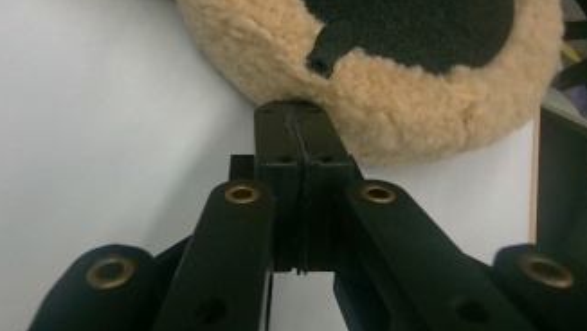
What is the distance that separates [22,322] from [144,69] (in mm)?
69

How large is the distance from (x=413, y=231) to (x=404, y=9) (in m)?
0.08

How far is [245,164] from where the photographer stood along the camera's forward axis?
88 mm

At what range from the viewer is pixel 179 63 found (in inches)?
4.45

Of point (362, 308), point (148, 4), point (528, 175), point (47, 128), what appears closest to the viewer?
point (362, 308)

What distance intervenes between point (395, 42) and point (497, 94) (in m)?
0.03

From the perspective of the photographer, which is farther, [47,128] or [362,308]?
[47,128]

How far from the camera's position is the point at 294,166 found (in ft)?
0.25

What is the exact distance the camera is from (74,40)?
0.338ft

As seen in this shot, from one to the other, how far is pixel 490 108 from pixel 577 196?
0.14 m

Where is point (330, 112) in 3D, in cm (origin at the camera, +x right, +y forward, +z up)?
(0.9, 9.9, 1.3)

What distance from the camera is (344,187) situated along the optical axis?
0.255 ft

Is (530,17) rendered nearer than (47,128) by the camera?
No

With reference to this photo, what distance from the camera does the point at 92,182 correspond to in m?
0.09

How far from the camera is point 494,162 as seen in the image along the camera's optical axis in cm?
14.7

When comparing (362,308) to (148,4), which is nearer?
(362,308)

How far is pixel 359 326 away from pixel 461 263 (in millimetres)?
25

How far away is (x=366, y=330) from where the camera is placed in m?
0.07

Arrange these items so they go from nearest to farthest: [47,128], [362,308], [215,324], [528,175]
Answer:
1. [215,324]
2. [362,308]
3. [47,128]
4. [528,175]

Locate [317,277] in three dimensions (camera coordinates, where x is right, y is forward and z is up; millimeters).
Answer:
(6, 105, -30)

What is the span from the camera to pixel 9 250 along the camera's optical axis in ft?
0.27

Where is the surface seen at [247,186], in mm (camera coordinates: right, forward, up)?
(-9, 74, -4)

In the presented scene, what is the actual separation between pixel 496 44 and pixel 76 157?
0.413 feet
